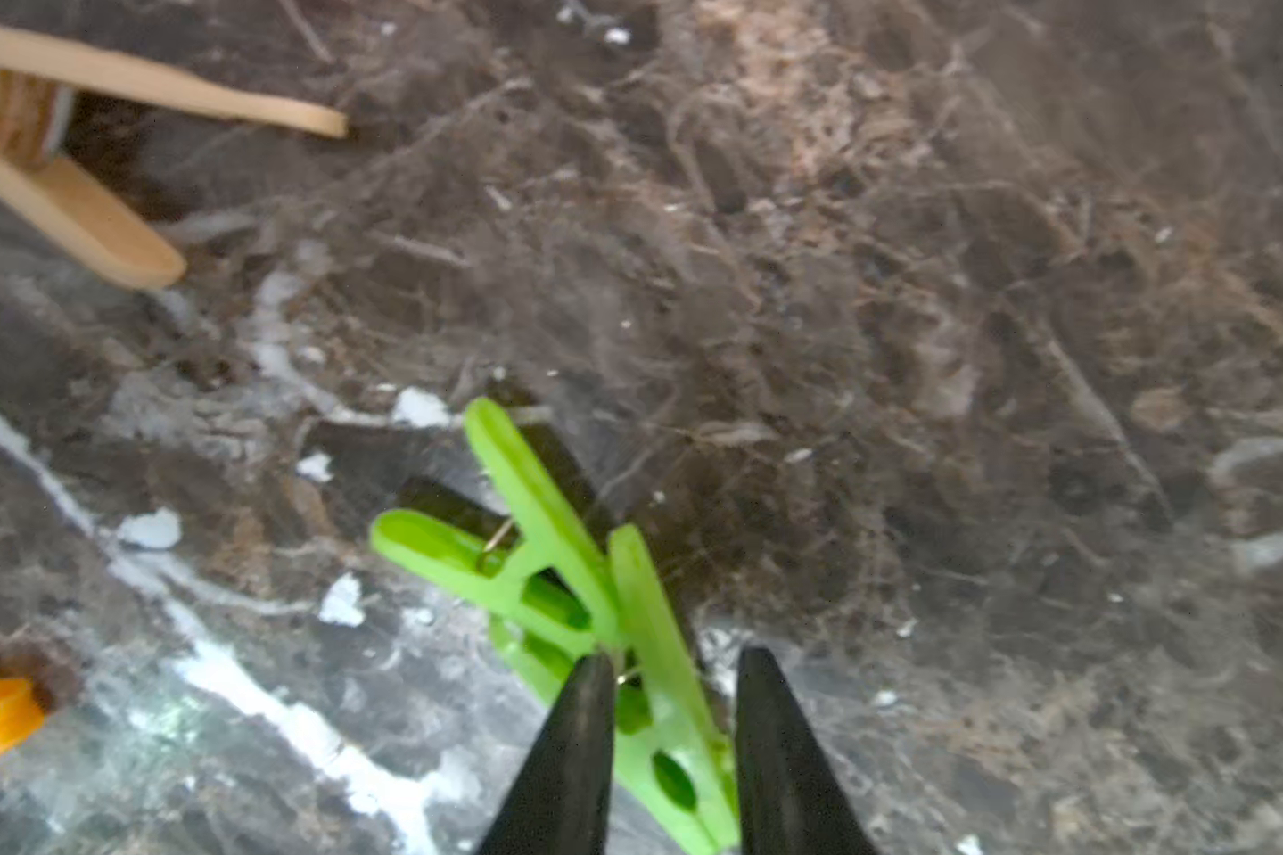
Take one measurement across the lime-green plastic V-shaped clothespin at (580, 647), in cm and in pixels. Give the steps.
Real size: about 2.9 cm
Edge pixels: (536, 693), (655, 571)
Size in the image = sqrt((655 - 536)^2 + (693 - 571)^2) = 170 px
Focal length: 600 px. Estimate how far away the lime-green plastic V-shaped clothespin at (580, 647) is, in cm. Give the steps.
Distance = focal length * real size / size in the image = 600 * 2.9 / 170 = 10.2 cm
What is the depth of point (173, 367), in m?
0.111
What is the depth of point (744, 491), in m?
0.109
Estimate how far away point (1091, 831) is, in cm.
11.4
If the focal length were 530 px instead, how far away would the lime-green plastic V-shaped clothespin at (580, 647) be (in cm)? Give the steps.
Distance = focal length * real size / size in the image = 530 * 2.9 / 170 = 9.0 cm
